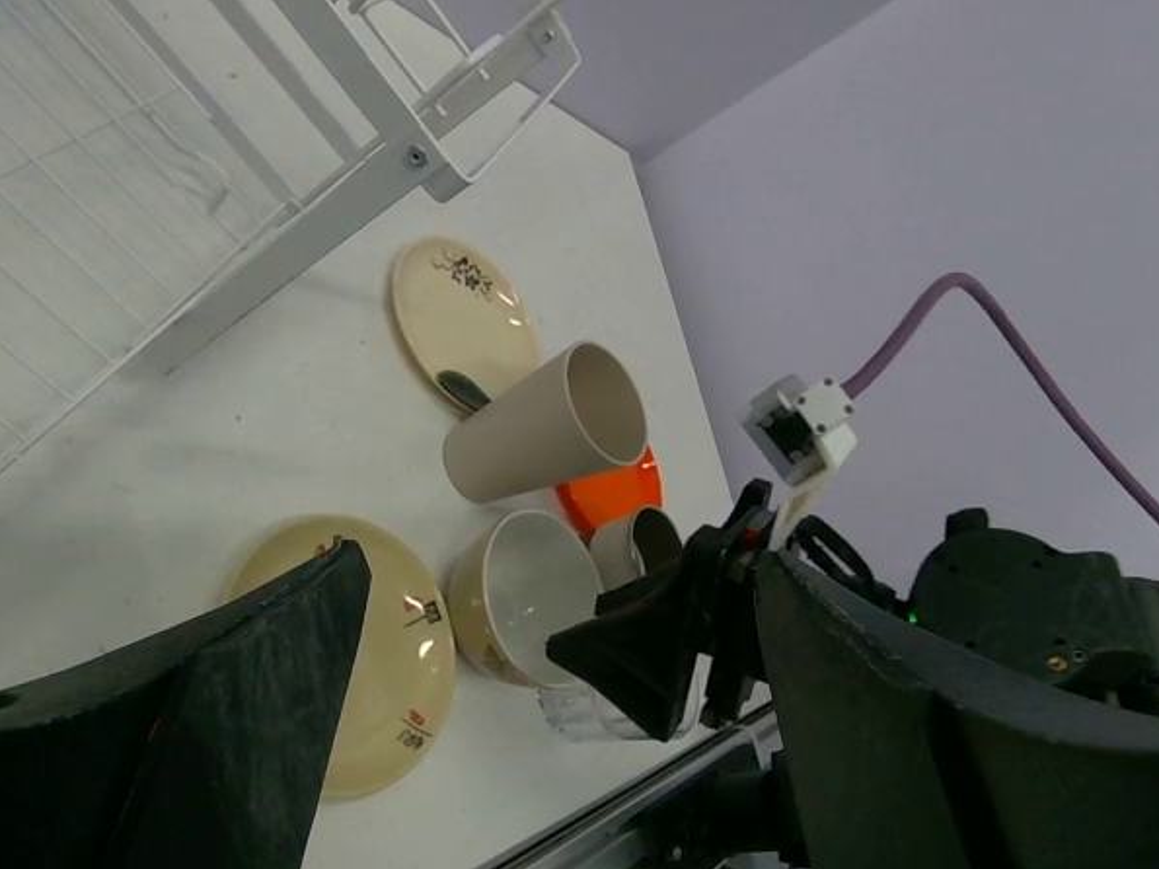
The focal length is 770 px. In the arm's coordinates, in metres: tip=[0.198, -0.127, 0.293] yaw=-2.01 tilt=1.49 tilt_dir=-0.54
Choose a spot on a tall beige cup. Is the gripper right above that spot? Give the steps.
Tall beige cup: at (571, 421)
Spot straight below the gripper: (23, 748)
Gap right in the picture ≈ 0.187 m
Gap up in the picture ≈ 0.213 m
Picture right, in the arm's axes = (cos(yaw), sin(yaw)) = (cos(-2.01), sin(-2.01)) = (-0.425, -0.905)
Picture up, in the arm's axes = (-sin(yaw), cos(yaw)) = (0.905, -0.425)
Move = gap right × picture right + gap up × picture up = 0.187 × (-0.425, -0.905) + 0.213 × (0.905, -0.425) = (0.113, -0.260) m
Target = tip + move = (0.198, -0.127) + (0.113, -0.260) = (0.311, -0.387) m
Distance to move = √(0.113² + (-0.260)²) = 0.283 m
Lined up (within 0.02 m)? 0.283 ≥ 0.02, so no
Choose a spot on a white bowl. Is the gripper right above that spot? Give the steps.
White bowl: at (526, 577)
Spot straight below the gripper: (23, 748)
Gap right in the picture ≈ 0.267 m
Gap up in the picture ≈ 0.167 m
Picture right, in the arm's axes = (cos(yaw), sin(yaw)) = (cos(-2.01), sin(-2.01)) = (-0.425, -0.905)
Picture up, in the arm's axes = (-sin(yaw), cos(yaw)) = (0.905, -0.425)
Move = gap right × picture right + gap up × picture up = 0.267 × (-0.425, -0.905) + 0.167 × (0.905, -0.425) = (0.038, -0.313) m
Target = tip + move = (0.198, -0.127) + (0.038, -0.313) = (0.236, -0.440) m
Distance to move = √(0.038² + (-0.313)²) = 0.315 m
Lined up (within 0.02 m)? 0.315 ≥ 0.02, so no
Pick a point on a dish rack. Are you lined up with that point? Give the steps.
Dish rack: at (172, 154)
Spot straight below the gripper: (23, 748)
Gap right in the picture ≈ -0.045 m, after correcting for the viewing angle (in raw pixels, the point is right of the landing spot)
Gap up in the picture ≈ 0.327 m
Picture right, in the arm's axes = (cos(yaw), sin(yaw)) = (cos(-2.01), sin(-2.01)) = (-0.425, -0.905)
Picture up, in the arm's axes = (-sin(yaw), cos(yaw)) = (0.905, -0.425)
Move = gap right × picture right + gap up × picture up = -0.045 × (-0.425, -0.905) + 0.327 × (0.905, -0.425) = (0.315, -0.098) m
Target = tip + move = (0.198, -0.127) + (0.315, -0.098) = (0.513, -0.225) m
Distance to move = √(0.315² + (-0.098)²) = 0.330 m
Lined up (within 0.02 m)? 0.330 ≥ 0.02, so no
